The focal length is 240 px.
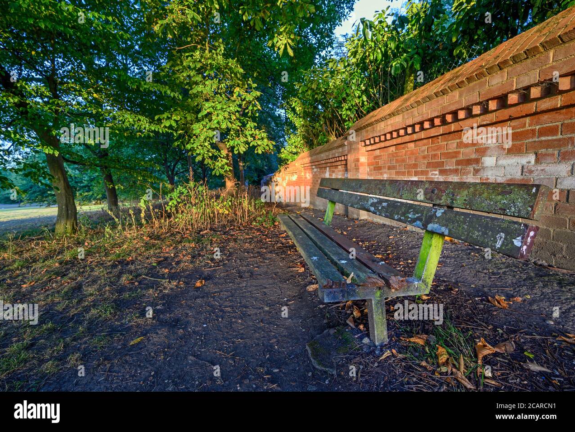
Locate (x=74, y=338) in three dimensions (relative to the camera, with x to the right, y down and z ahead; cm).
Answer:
(-165, 95, 182)

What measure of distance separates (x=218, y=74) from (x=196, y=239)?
13.9ft

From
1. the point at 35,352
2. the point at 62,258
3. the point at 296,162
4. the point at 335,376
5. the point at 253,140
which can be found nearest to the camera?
the point at 335,376

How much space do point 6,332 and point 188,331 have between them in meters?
1.54

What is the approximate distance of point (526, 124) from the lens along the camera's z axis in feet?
7.04

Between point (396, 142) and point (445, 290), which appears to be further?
point (396, 142)

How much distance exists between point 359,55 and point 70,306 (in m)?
6.07

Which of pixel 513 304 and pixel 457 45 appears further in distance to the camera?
pixel 457 45

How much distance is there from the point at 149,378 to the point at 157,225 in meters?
3.99

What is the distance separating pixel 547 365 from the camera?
4.14 feet

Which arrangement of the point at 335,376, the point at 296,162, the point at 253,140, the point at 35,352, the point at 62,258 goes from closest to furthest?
the point at 335,376
the point at 35,352
the point at 62,258
the point at 253,140
the point at 296,162

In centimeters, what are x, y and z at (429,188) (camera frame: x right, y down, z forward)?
(102, -20, 170)

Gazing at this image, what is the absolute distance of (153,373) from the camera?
4.83ft

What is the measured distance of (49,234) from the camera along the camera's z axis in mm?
5124

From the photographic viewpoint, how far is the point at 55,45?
4.92 m

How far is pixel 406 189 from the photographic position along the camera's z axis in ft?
6.38

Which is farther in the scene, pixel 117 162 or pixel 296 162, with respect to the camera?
pixel 296 162

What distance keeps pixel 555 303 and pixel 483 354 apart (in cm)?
89

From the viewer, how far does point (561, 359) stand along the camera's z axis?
1.29 meters

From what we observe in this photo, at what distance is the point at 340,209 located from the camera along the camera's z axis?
242 inches

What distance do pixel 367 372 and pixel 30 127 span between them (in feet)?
21.8

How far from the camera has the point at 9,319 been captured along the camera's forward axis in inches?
83.5

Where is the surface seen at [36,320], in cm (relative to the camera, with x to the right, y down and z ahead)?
(-226, 94, 211)
